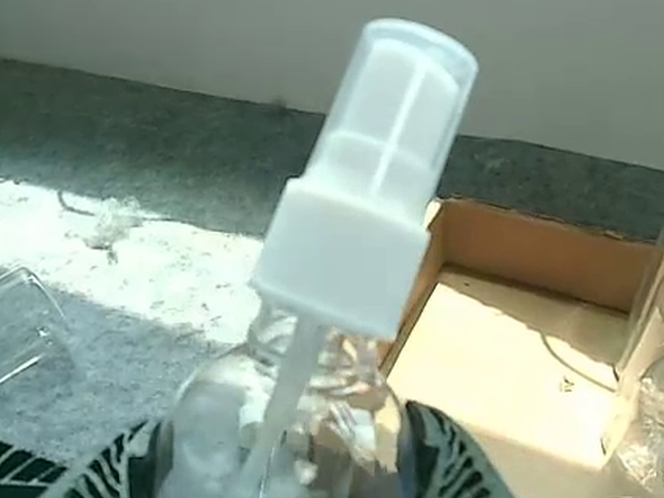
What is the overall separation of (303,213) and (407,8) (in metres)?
0.364

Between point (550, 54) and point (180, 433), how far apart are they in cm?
37.2

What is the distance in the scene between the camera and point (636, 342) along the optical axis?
29.6 centimetres

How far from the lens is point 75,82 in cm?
55.0

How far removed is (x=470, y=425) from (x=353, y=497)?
0.665ft

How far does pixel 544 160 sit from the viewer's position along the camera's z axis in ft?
1.468

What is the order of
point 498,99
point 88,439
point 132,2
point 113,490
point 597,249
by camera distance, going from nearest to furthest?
point 113,490 → point 88,439 → point 597,249 → point 498,99 → point 132,2

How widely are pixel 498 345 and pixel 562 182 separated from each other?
0.143 meters

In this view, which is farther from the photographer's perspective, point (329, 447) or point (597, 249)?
point (597, 249)

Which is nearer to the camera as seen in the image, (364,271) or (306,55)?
(364,271)

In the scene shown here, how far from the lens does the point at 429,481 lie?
104 mm

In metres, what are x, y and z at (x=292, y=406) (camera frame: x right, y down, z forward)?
(-0.006, 0.024, 0.106)

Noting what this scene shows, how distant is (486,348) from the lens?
1.083ft

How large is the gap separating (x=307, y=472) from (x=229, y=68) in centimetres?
44.3

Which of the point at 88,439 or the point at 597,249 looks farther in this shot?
the point at 597,249

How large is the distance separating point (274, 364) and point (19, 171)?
0.403m

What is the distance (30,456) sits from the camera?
14.4 centimetres

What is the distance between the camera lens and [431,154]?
10.3cm

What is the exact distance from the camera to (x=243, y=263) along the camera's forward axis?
383 mm

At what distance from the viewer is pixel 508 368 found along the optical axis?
32.1 cm

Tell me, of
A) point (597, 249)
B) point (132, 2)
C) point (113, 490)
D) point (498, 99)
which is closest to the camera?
point (113, 490)

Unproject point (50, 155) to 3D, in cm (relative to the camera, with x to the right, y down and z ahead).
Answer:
(-18.8, -6.2, 47.2)

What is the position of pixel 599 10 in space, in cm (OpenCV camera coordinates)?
(14.4, -12.8, 39.9)
